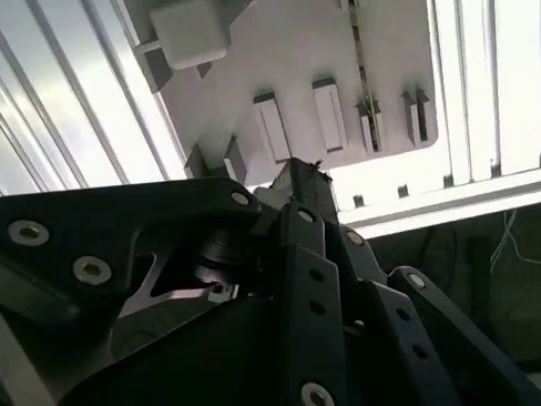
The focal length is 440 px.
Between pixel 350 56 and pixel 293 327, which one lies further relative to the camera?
pixel 350 56

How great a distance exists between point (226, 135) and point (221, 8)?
17.1cm

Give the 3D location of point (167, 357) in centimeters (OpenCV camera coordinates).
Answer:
(-1.6, 2.4, 6.8)

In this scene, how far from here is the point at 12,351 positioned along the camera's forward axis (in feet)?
0.223

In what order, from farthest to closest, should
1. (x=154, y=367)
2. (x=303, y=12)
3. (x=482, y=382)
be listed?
(x=303, y=12) → (x=482, y=382) → (x=154, y=367)

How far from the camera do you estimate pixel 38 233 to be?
74mm

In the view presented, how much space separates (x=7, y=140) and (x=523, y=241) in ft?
4.658

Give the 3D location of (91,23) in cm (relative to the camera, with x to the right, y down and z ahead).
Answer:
(-13.5, -13.5, 33.0)

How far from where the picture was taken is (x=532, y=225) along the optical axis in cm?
132.7

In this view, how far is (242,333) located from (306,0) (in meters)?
0.284

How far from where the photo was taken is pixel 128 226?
0.279 ft

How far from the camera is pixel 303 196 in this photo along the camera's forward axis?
0.465 ft

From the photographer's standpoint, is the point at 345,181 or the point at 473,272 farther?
the point at 473,272

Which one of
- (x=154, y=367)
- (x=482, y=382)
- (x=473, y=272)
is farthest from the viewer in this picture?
(x=473, y=272)

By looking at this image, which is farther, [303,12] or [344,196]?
[344,196]

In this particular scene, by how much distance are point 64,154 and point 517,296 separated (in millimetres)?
1524

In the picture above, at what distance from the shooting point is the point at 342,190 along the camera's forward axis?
1.290ft

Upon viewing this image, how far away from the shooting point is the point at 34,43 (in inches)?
13.35

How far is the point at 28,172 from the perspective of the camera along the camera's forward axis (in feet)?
1.307

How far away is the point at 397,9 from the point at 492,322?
4.965 ft

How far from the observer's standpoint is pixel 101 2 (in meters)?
0.322

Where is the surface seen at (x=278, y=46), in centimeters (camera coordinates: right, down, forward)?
(0.6, -11.5, 32.4)

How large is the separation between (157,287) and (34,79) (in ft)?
1.058
